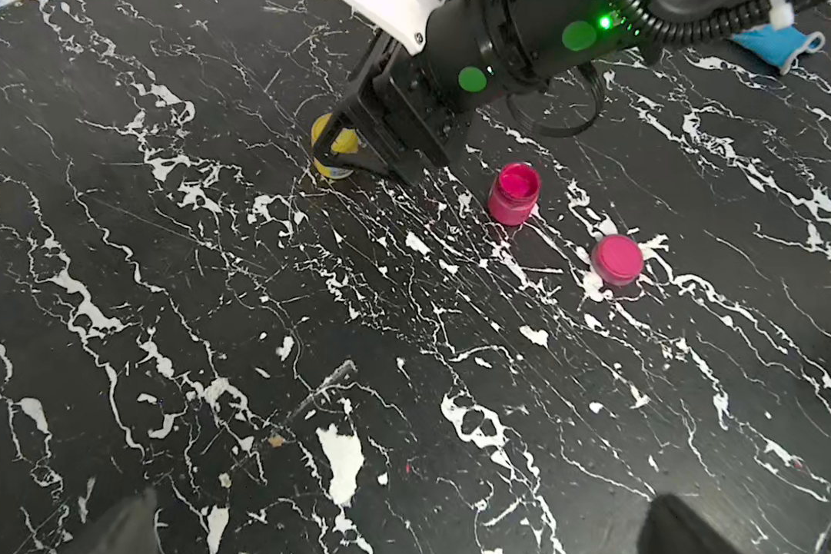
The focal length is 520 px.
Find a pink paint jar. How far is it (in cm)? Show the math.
Pixel: (513, 191)
Endpoints: (500, 224), (530, 165)
Size in pixels = √((530 - 500)² + (224 - 165)²) = 66 px
Actual size ≈ 4.5 cm
Distance from the camera = focal length × actual size / size in pixels = 520 × 4.5 / 66 = 35.5 cm
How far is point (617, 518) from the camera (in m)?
0.297
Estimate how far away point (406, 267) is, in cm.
36.2
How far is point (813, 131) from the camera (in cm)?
44.7
